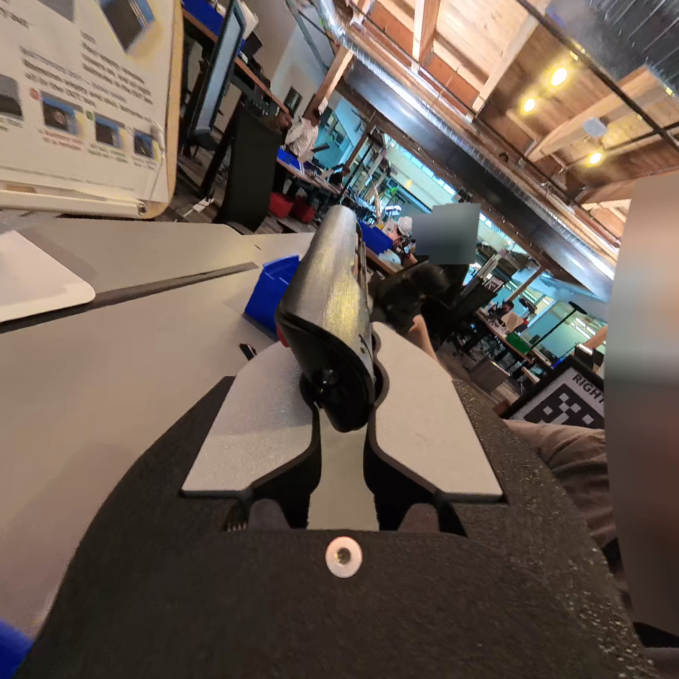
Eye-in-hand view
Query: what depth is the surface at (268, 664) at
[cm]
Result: 3.8
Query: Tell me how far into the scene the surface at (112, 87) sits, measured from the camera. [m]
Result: 0.281
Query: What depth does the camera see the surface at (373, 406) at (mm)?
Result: 86
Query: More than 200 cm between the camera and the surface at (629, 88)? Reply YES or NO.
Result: YES
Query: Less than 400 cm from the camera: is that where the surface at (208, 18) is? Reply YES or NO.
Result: YES
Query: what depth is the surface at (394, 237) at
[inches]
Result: 126.0
